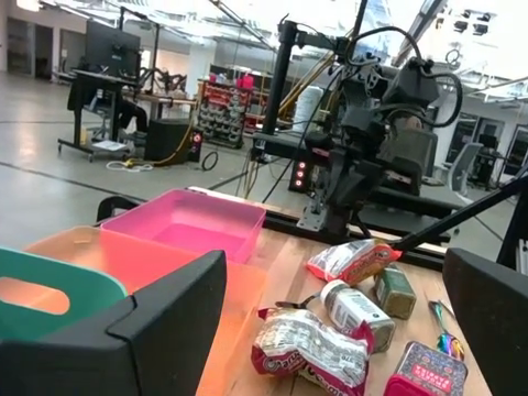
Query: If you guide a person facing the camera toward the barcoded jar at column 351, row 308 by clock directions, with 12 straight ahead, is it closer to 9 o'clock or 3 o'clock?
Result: 9 o'clock
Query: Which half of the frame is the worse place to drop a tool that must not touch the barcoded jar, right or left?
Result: right
